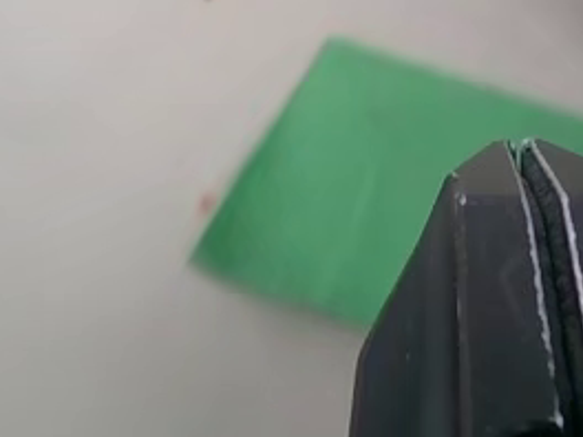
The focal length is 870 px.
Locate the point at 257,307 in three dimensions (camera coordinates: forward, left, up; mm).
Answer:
(188, 6, -18)

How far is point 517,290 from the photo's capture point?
65 mm

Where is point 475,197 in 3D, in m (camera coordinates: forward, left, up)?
(0.075, -0.016, 0.002)

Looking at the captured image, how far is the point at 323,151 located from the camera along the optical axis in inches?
8.15

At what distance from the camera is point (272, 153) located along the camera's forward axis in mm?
209

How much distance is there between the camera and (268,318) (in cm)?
18.6

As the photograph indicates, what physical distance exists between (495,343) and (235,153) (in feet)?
0.507

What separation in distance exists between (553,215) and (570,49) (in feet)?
0.504

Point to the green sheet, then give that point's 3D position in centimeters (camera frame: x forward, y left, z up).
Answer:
(374, 188), at (19.9, -1.9, 0.7)

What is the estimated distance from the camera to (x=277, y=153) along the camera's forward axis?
209 mm

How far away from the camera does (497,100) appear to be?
20.7cm

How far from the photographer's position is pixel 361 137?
0.208 metres

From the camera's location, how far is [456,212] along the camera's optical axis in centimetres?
7.3
